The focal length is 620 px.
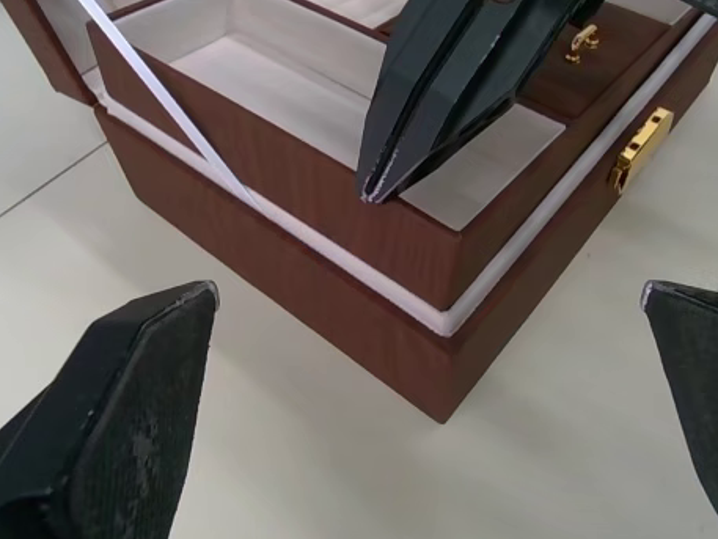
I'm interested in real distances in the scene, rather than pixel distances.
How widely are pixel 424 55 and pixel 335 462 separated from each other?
0.437 ft

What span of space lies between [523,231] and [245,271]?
111 millimetres

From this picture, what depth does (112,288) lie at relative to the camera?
0.847 feet

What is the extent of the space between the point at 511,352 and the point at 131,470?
0.571ft

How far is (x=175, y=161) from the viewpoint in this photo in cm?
22.0

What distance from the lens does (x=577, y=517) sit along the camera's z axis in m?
0.190

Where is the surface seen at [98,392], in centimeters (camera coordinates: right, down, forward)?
(-2.7, 1.3, 6.6)

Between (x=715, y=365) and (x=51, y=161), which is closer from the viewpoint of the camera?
(x=715, y=365)

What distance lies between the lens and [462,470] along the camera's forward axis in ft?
0.665

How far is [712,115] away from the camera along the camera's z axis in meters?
0.286

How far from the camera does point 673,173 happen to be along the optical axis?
0.267m

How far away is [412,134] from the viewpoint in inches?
5.70

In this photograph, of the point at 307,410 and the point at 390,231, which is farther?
the point at 307,410

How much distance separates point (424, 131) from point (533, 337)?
0.370ft

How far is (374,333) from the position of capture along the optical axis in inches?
7.71

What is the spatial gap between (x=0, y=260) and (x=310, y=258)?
163mm

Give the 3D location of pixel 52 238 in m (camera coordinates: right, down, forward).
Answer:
(-0.136, -0.014, 0.277)

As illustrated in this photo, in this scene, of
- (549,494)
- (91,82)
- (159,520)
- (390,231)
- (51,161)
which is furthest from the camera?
(51,161)

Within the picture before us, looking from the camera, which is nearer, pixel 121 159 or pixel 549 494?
pixel 549 494

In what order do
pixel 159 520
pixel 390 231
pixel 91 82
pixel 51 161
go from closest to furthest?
pixel 159 520 → pixel 390 231 → pixel 91 82 → pixel 51 161

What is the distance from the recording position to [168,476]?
8.2 centimetres

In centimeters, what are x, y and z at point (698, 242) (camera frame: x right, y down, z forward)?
(13.8, -1.1, 24.5)

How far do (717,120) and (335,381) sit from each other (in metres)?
0.218
